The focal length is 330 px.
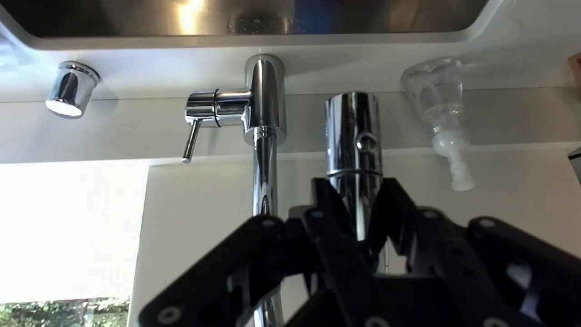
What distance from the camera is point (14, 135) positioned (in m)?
0.461

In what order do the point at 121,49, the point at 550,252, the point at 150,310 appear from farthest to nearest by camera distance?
1. the point at 121,49
2. the point at 550,252
3. the point at 150,310

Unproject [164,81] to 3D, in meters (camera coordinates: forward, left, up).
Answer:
(0.466, 0.179, 0.117)

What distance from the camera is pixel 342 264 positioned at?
0.299 feet

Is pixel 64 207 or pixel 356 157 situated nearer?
pixel 356 157

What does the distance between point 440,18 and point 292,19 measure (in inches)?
7.73

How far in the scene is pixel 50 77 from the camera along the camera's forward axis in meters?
0.445

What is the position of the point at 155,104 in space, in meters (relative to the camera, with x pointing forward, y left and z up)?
(0.492, 0.202, 0.089)

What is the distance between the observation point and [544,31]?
430mm

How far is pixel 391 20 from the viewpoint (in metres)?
0.433

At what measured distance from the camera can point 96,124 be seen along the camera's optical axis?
473mm

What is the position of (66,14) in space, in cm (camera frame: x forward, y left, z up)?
(39.9, 27.1, 18.0)

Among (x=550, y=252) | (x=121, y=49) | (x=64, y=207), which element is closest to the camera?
(x=550, y=252)

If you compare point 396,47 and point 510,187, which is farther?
point 510,187

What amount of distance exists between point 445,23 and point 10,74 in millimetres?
568

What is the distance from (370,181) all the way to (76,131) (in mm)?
463

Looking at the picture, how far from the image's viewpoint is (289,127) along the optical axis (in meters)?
0.486

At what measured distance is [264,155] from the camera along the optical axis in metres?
0.390

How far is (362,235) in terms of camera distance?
0.489 feet

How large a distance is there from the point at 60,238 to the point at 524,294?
0.886m

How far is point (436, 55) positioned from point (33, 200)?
702mm

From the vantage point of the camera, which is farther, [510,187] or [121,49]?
[510,187]
